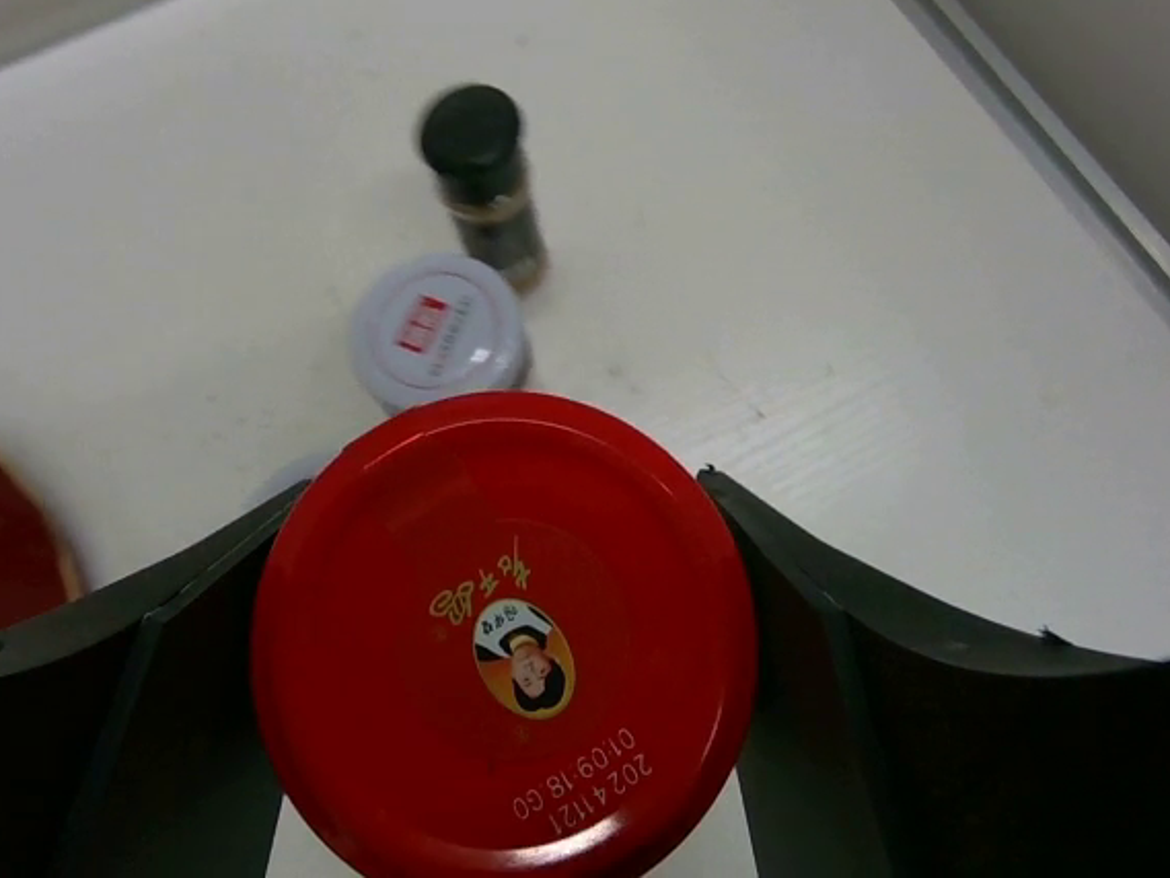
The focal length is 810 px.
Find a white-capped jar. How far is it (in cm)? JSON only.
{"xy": [439, 334], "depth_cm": 28.0}
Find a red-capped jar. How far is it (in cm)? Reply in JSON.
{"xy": [506, 626], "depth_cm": 10.1}
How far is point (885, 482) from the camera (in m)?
0.339
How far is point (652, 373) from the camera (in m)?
0.367
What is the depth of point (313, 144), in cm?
43.6
